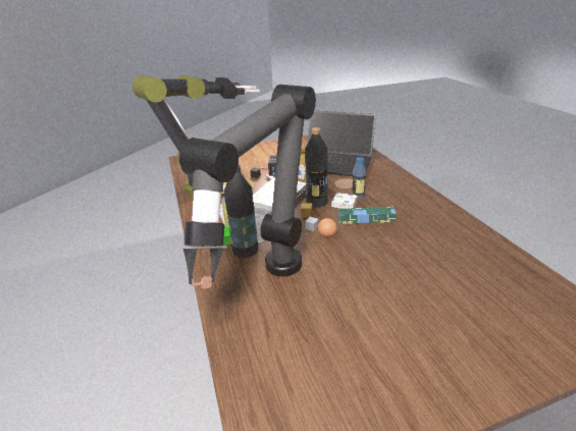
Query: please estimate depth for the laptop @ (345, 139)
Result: 199 cm.
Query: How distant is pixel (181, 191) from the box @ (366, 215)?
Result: 83 cm.
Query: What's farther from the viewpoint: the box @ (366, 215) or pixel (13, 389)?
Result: Pixel (13, 389).
